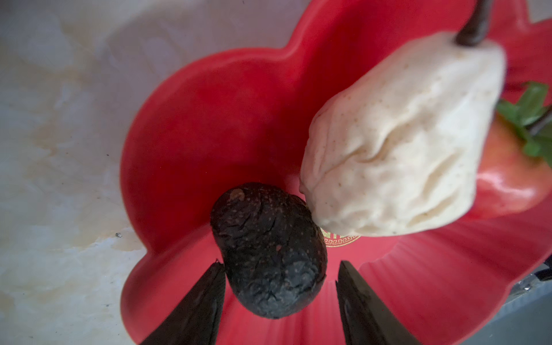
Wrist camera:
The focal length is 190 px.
Q1. What is the depth value of the cream pear at pixel (397, 134)?
A. 0.042 m
B. 0.060 m
A1. B

Q2. Determine whether the red scalloped bowl at pixel (184, 125) or the point at (95, 253) is closer to the camera.
A. the point at (95, 253)
B. the red scalloped bowl at pixel (184, 125)
A2. B

Q3. Quick one: depth of the point at (97, 86)?
A. 0.136 m
B. 0.096 m
C. 0.193 m
D. 0.068 m
A3. B

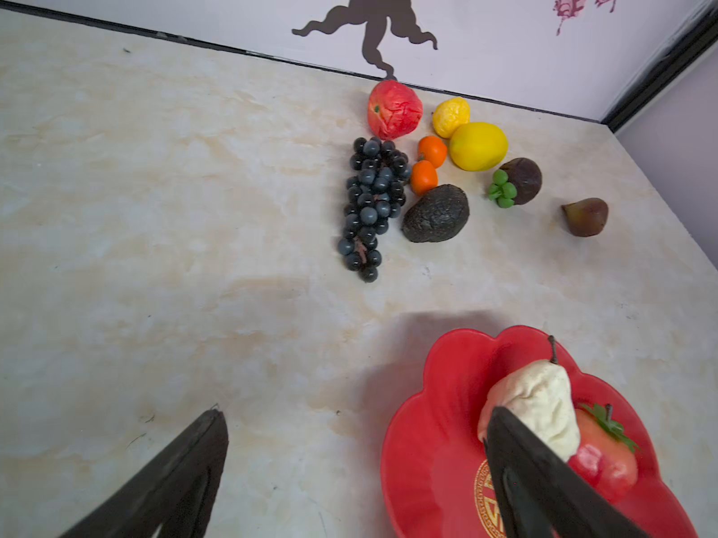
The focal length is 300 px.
Q4. What is the depth value of the cream pear at pixel (538, 395)?
A. 0.242 m
B. 0.119 m
A4. A

Q5. Determine whether the point at (690, 219) or the point at (129, 271) is closer to the camera.
A. the point at (129, 271)
B. the point at (690, 219)
A5. A

Q6. Quick one: depth of the point at (598, 90)?
A. 0.362 m
B. 0.653 m
A6. B

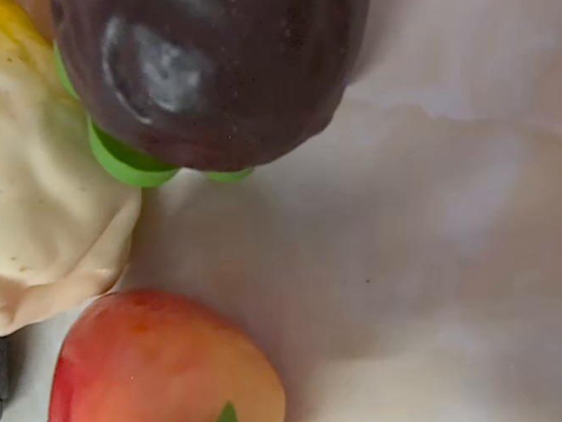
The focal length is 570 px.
Q7. What is the depth value of the strawberry at pixel (155, 396)?
A. 0.102 m
B. 0.452 m
C. 0.215 m
D. 0.048 m
A7. A

Q8. Determine whether the point at (330, 307) or the point at (139, 231) is closer to the camera.
A. the point at (139, 231)
B. the point at (330, 307)
A8. B

Q9. Quick one: depth of the point at (383, 229)?
A. 0.066 m
B. 0.125 m
A9. B

